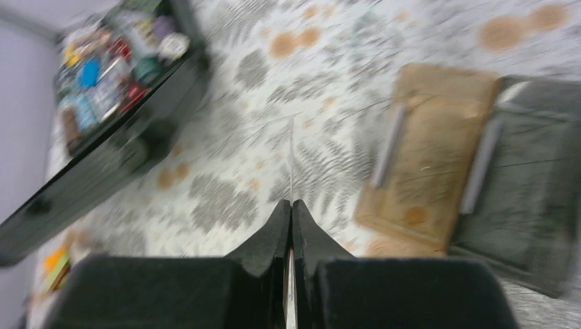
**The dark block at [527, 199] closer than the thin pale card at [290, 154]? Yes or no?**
Yes

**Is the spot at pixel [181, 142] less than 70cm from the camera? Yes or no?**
Yes

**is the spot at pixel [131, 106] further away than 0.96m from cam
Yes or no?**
No

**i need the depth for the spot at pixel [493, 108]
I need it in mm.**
298mm

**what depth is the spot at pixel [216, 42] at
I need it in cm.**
48.4cm

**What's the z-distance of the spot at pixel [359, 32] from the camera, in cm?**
37.5cm

